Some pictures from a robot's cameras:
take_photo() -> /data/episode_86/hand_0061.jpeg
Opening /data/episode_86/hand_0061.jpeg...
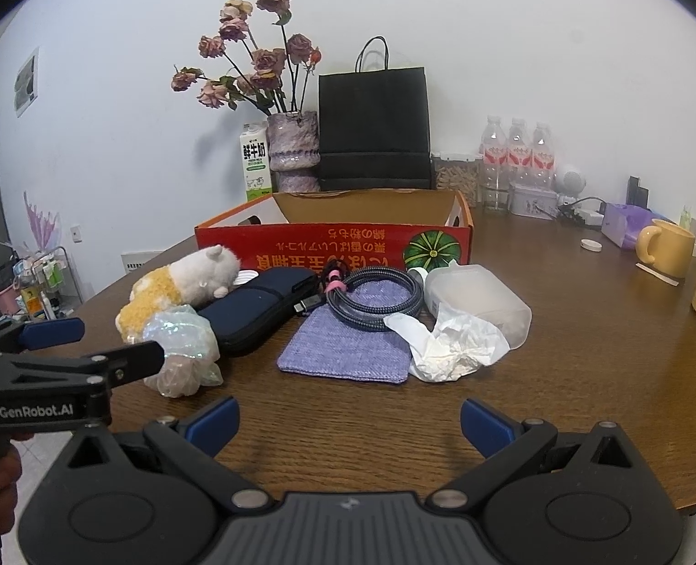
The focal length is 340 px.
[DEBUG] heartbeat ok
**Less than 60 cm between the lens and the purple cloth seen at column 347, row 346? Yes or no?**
yes

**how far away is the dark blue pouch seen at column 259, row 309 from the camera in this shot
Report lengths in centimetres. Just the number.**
28.4

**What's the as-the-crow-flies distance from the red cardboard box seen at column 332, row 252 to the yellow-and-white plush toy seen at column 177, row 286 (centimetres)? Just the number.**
16.7

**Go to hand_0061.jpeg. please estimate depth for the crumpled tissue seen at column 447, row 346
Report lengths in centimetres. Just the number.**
23.0

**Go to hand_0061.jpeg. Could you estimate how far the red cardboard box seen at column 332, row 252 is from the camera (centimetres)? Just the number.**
36.9

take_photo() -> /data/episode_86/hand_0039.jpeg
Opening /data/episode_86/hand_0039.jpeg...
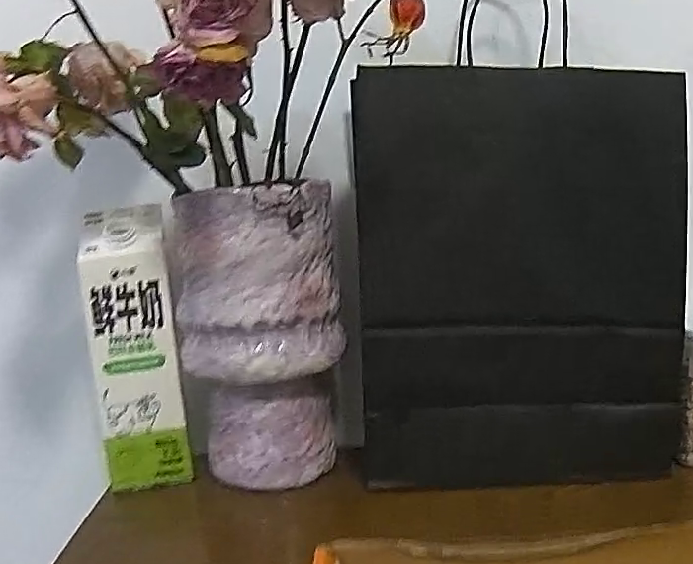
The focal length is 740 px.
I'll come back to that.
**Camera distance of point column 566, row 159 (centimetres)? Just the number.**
54.0

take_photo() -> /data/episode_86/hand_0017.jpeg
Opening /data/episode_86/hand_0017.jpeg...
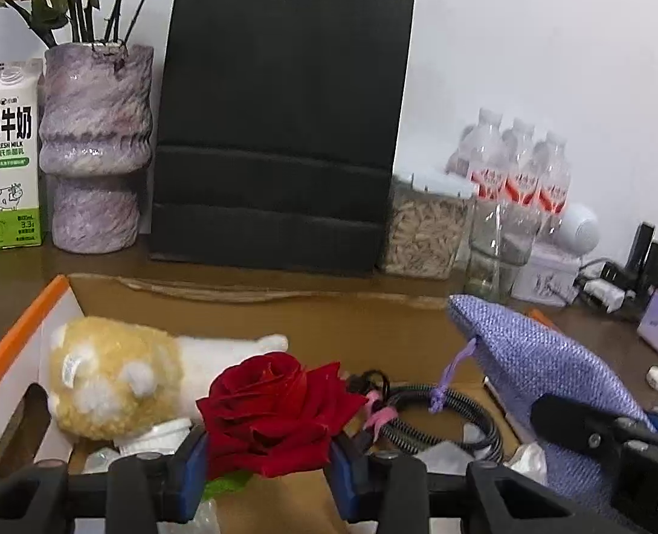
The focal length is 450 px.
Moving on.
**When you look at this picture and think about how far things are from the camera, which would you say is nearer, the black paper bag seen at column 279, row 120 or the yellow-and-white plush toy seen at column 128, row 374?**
yellow-and-white plush toy

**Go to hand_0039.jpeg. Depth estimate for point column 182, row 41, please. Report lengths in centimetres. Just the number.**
44.0

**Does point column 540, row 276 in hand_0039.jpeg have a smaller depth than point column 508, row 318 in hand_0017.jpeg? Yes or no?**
no

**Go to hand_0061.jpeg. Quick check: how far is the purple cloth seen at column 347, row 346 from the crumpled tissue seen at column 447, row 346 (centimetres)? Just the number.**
8.2

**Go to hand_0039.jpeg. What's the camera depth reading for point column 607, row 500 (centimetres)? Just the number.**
52.8

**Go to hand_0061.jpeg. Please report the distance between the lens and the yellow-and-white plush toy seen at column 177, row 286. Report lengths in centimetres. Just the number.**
29.6

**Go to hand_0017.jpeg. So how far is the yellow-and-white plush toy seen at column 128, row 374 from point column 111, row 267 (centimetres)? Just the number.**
33.4

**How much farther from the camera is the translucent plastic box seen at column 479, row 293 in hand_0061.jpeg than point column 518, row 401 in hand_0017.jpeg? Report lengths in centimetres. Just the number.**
7.9

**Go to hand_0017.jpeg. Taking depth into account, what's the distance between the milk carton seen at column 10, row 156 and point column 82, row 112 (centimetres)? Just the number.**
12.1

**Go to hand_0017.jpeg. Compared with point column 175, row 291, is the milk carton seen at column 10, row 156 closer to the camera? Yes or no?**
no

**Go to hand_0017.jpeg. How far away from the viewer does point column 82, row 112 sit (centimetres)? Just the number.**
40.1

